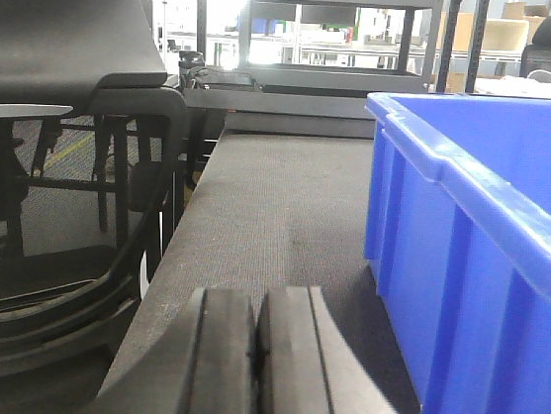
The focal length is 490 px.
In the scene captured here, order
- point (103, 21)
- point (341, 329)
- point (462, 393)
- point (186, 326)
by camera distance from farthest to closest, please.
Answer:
point (103, 21) → point (341, 329) → point (462, 393) → point (186, 326)

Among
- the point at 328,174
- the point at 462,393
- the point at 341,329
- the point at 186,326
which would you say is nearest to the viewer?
the point at 186,326

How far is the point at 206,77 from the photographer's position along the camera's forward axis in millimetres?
1415

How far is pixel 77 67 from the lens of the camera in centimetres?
60.8

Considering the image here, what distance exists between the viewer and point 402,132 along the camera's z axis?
31.0cm

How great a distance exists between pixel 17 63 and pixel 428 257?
528 millimetres

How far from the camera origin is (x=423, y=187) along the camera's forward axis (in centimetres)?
30.7

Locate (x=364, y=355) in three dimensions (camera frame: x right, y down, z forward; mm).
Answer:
(63, 105, 361)

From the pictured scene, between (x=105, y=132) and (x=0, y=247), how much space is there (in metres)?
0.215

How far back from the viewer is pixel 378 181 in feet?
1.435

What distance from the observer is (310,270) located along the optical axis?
0.474 meters

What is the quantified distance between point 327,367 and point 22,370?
76.6 centimetres

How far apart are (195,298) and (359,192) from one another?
618 millimetres

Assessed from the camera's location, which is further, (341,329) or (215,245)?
(215,245)

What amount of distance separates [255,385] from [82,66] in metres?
0.620

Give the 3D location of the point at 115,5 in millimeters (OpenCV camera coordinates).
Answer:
(-213, -268, 632)

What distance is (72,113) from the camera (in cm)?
61.6

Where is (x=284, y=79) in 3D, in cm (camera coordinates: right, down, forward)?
(3.1, -45.4, 173.7)

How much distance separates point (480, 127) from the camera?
474 millimetres

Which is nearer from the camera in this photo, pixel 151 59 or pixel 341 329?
pixel 341 329

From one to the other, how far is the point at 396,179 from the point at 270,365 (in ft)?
0.976

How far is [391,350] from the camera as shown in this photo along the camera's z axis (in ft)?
1.212

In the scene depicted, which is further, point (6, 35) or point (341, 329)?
point (6, 35)
